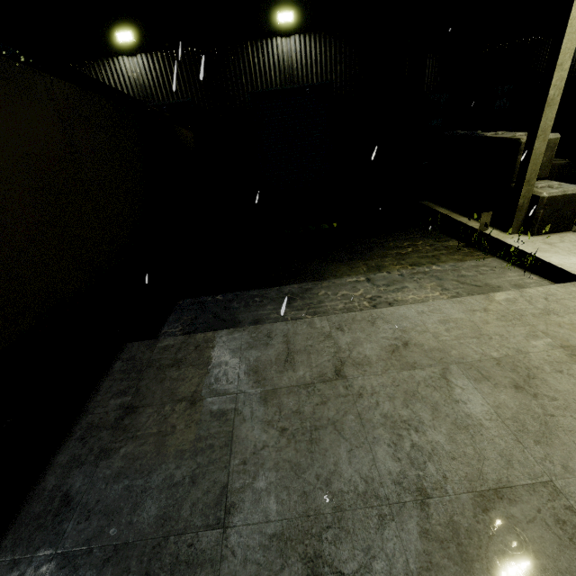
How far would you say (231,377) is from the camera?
3467mm

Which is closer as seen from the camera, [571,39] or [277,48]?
[571,39]

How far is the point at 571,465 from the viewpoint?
2.25m

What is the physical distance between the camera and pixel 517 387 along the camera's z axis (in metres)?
2.92

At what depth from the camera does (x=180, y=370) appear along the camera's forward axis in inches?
145

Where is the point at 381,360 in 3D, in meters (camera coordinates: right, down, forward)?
(1.11, 0.87, 3.44)

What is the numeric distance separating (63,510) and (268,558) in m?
1.77

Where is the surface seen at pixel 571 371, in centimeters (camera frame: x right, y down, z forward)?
(296, 87, 301)

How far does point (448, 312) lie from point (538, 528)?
2560 millimetres

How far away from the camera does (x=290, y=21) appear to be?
9.08 m

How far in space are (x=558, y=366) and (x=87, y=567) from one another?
180 inches

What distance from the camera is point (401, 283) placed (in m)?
6.13

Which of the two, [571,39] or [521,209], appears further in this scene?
[521,209]

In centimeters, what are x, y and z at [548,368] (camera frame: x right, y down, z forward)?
(278, 86, 307)

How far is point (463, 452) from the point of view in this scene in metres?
2.43

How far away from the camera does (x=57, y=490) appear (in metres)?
2.53

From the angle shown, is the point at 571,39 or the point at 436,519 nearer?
the point at 436,519

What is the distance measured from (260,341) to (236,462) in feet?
5.38

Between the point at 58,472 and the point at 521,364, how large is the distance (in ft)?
15.7

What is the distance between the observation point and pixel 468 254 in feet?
23.3

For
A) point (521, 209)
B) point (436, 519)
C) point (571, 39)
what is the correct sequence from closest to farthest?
point (436, 519)
point (571, 39)
point (521, 209)

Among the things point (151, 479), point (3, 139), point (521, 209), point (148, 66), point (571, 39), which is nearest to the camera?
point (151, 479)

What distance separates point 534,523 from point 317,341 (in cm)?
246
